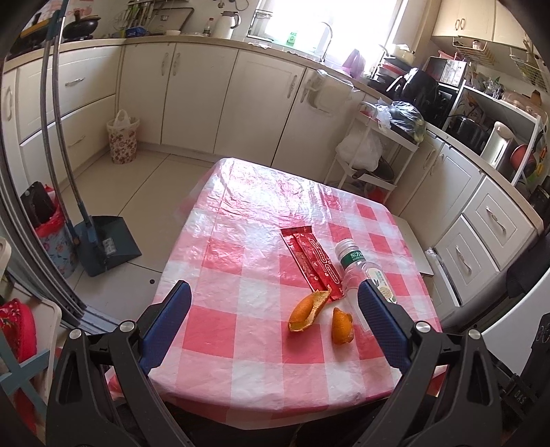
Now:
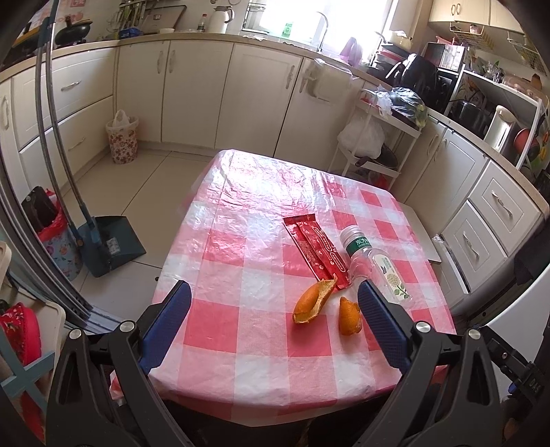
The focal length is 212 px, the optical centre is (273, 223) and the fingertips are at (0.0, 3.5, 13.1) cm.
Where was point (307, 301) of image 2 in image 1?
[302, 311]
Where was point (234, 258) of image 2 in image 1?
[233, 266]
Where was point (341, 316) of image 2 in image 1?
[334, 325]
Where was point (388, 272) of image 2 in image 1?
[380, 285]
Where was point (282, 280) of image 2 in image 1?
[278, 289]
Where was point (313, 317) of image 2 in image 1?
[307, 326]
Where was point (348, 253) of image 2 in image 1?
[343, 266]
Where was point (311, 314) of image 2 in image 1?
[306, 323]
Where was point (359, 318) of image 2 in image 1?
[351, 328]
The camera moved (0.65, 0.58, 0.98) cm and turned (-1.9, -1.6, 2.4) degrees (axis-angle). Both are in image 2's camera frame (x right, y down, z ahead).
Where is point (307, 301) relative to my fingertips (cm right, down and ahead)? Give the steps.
In image 1: (302, 311)
Lens distortion: small
With the camera's turn undone = (302, 311) rotated by (1.9, 1.6, -2.4) degrees = (311, 302)
Shift in x = 311 - 307 = 4 px, too small to triangulate
Estimated depth: about 23.7 cm
Right of the camera: about 4.0 cm
Down from the camera: about 9.3 cm
Offset = (right, down, depth) - fingertips = (4.0, 9.3, 23.7) - (0.0, 3.5, 13.1) = (4.0, 5.8, 10.6) cm
If I closed now, would that point be between the fingertips? no
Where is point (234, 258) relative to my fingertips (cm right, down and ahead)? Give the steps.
In image 1: (233, 266)
Lens distortion: small
With the camera's turn undone = (233, 266) rotated by (1.9, 1.6, -2.4) degrees = (241, 260)
Shift in x = 241 - 234 = 7 px, too small to triangulate
Estimated depth: about 28.1 cm
Right of the camera = (x - centre x) * depth / focal length = (234 - 273) * 28.1 / 212 = -5.2 cm
Down from the camera = (y - centre y) * depth / focal length = (258 - 223) * 28.1 / 212 = 4.6 cm
Offset = (right, down, depth) - fingertips = (-5.2, 4.6, 28.1) - (0.0, 3.5, 13.1) = (-5.2, 1.1, 15.0) cm
If I closed now, would that point be between the fingertips? no
